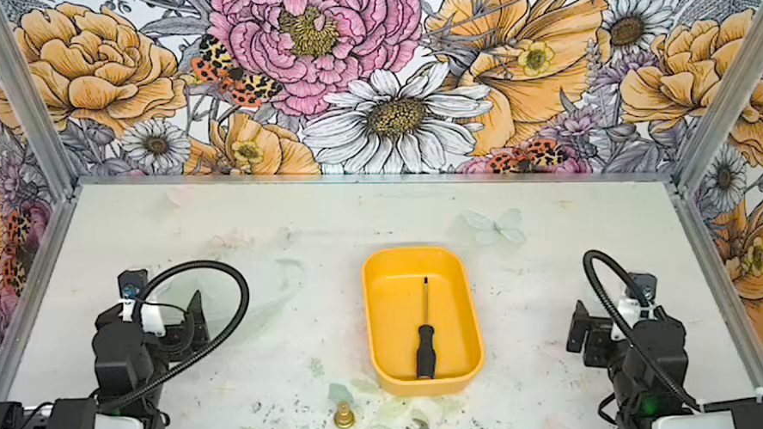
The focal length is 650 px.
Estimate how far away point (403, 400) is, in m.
0.950
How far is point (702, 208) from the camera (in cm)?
125.1
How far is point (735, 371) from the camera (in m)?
0.999
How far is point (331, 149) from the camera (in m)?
1.235
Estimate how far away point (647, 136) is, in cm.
121.7
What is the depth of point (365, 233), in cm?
116.1
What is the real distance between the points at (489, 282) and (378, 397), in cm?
28.6
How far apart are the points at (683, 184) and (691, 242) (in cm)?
15.3
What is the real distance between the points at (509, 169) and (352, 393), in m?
0.572
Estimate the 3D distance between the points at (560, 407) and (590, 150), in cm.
52.3
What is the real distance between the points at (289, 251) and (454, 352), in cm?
33.6
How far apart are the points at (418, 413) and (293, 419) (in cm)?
18.0
